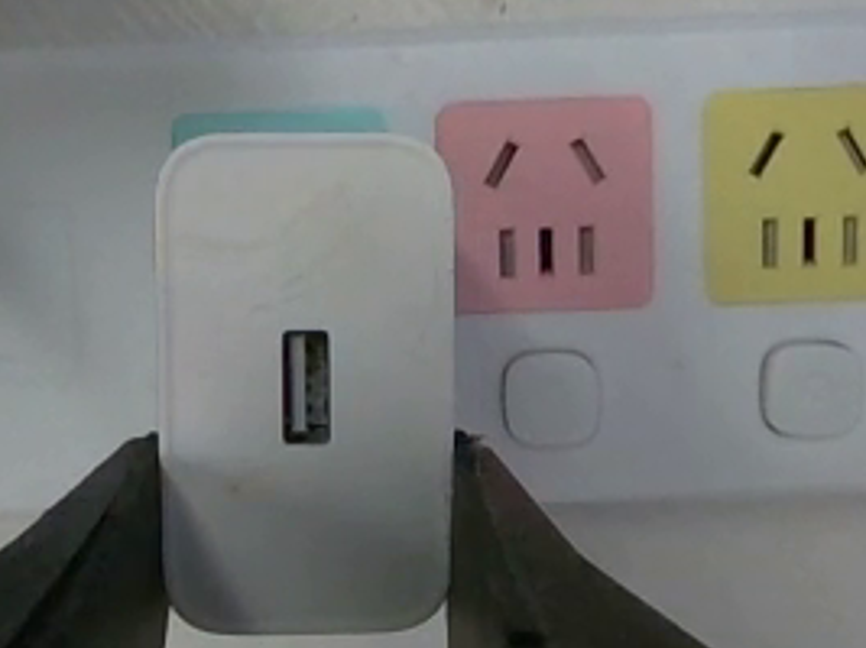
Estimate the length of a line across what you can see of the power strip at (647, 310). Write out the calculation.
Physical span ≈ 7.5 cm
Endpoints: (638, 29), (654, 496)
Span in the image = sqrt((654 - 638)^2 + (496 - 29)^2) = 467 px
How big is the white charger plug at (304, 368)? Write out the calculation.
Physical span ≈ 5.3 cm
Endpoints: (304, 137), (304, 630)
Span in the image = 630 - 137 = 493 px
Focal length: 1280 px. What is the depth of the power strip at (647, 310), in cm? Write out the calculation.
Distance = focal length * physical span / span in the image = 1280 * 7.5 / 467 = 20.6 cm
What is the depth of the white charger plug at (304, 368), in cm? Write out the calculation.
Distance = focal length * physical span / span in the image = 1280 * 5.3 / 493 = 13.8 cm
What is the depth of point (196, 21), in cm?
23.0
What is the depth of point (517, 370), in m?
0.207
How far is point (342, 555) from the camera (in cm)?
13.8
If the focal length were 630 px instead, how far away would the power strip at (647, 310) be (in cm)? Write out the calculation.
Distance = focal length * physical span / span in the image = 630 * 7.5 / 467 = 10.1 cm
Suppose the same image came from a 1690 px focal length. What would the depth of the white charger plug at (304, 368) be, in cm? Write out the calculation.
Distance = focal length * physical span / span in the image = 1690 * 5.3 / 493 = 18.2 cm
